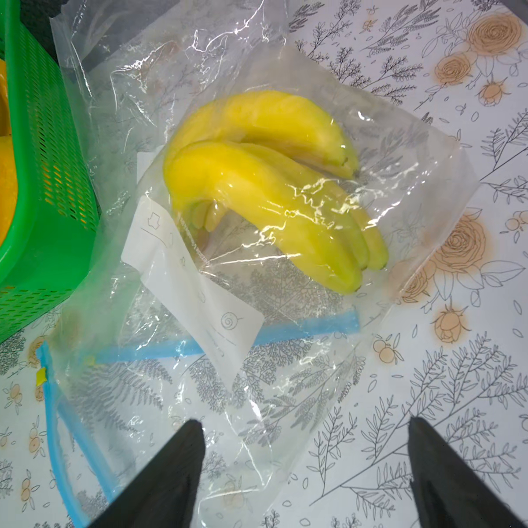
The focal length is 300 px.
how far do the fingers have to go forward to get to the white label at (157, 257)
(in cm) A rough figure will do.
The white label at (157, 257): 12 centimetres.

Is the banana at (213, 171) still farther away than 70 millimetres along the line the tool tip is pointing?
Yes

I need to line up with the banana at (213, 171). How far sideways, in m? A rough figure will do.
Maybe 0.05 metres left.

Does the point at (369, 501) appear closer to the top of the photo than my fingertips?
No.

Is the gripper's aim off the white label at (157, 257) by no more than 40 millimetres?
No

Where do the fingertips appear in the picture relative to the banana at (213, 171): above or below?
The fingertips appear below the banana at (213, 171) in the picture.

